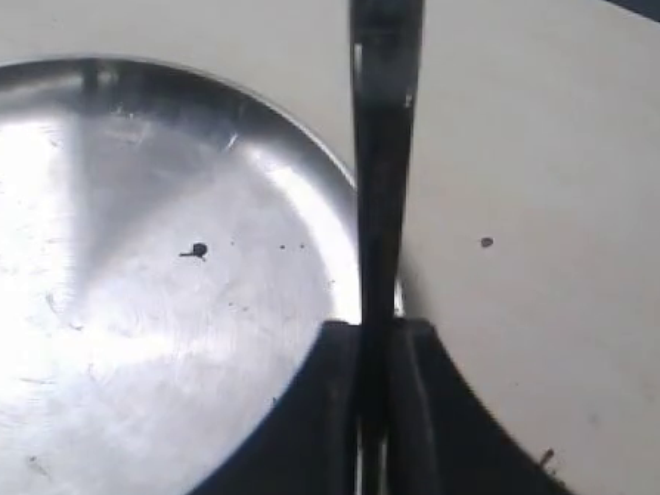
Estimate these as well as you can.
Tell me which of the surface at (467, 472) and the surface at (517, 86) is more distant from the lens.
surface at (517, 86)
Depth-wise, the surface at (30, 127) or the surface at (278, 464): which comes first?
surface at (278, 464)
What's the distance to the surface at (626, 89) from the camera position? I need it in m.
0.357
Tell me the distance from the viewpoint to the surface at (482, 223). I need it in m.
0.316
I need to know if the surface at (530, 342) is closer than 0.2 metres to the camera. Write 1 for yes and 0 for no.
0
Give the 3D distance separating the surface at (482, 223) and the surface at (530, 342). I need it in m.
0.056
